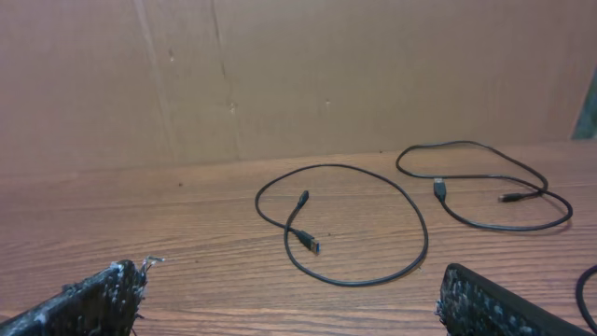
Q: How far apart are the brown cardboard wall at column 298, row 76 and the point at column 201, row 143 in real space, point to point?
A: 9.9 in
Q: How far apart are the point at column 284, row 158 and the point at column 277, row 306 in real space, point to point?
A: 14.6 in
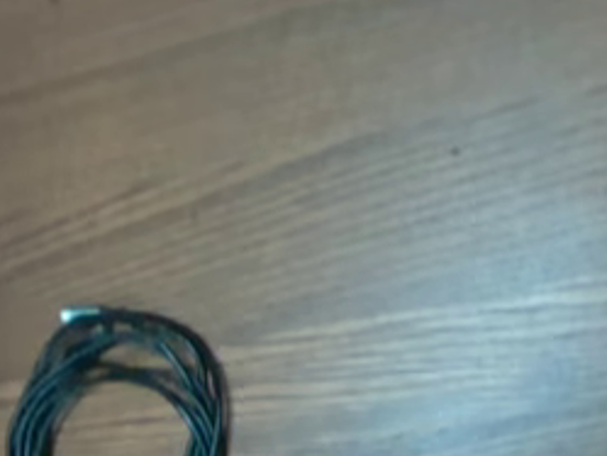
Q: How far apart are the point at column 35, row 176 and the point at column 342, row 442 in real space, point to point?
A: 11.5 in
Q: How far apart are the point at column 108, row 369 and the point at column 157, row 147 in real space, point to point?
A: 6.1 in
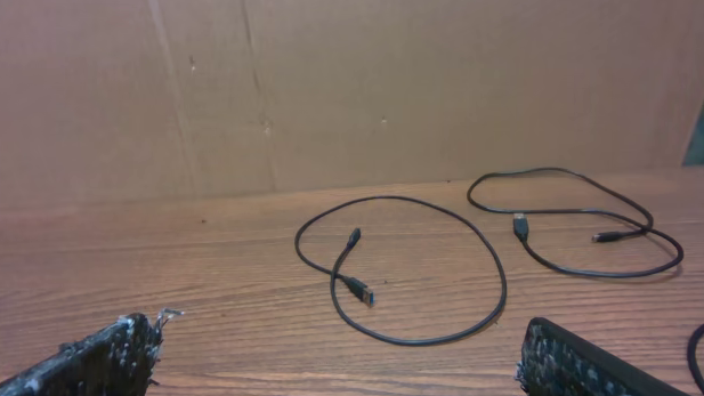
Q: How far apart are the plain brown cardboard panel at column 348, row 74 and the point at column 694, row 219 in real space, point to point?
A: 19.3 in
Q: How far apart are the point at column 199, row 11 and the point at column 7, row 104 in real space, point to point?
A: 15.2 in
